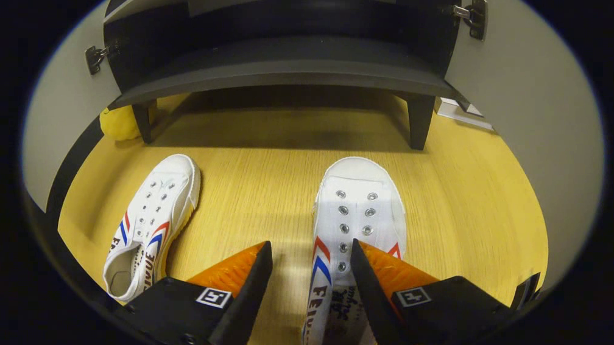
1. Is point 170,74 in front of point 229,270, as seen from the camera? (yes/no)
No.
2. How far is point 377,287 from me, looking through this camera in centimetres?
7.8 centimeters.
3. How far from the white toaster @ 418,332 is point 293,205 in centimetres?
I can't tell, because I don't see any white toaster.
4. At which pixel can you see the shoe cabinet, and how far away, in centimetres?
286,71, 14.8 centimeters
